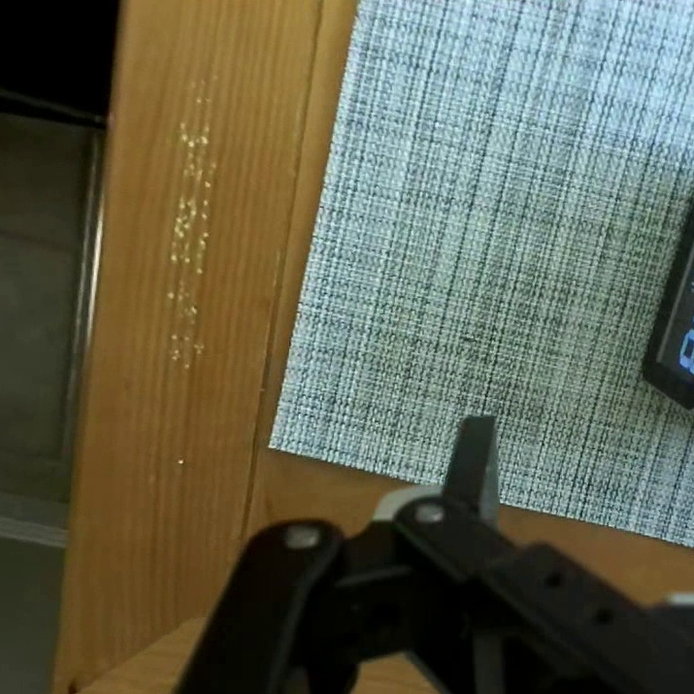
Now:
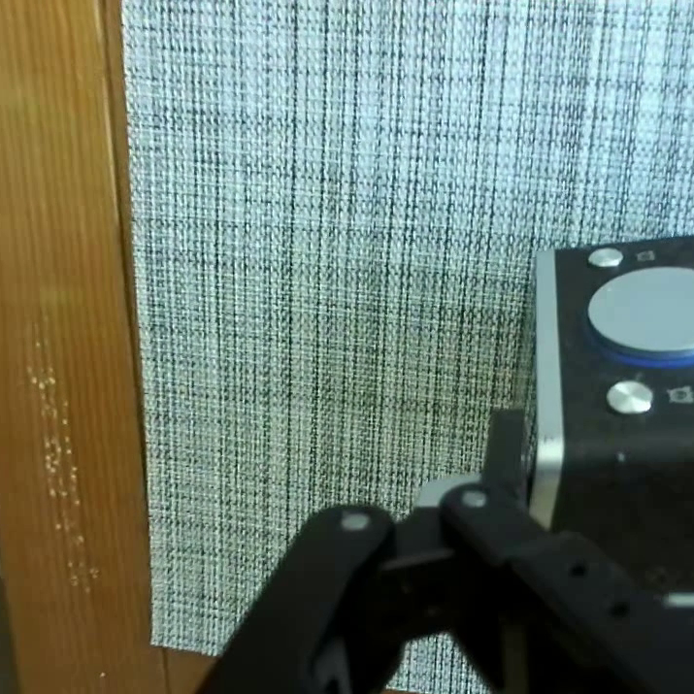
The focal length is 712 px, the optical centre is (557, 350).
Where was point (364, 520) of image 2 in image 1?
on the gripper
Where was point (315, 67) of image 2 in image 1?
out of view
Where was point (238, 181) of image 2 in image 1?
out of view
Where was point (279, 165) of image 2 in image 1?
out of view
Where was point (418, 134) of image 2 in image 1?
out of view
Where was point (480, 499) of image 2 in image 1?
on the gripper
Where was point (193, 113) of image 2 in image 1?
out of view
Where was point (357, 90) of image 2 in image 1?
out of view
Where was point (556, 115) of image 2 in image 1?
out of view
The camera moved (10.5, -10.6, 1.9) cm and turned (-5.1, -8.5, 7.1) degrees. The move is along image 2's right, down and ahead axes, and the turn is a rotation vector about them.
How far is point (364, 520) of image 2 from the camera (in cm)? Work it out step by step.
Match in image 1: it moves with the camera, so can't triangulate
Depth by eye ≈ 11.0 cm
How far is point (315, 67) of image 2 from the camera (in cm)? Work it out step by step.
Match in image 1: out of view, so can't triangulate
Depth by eye ≈ 25.0 cm
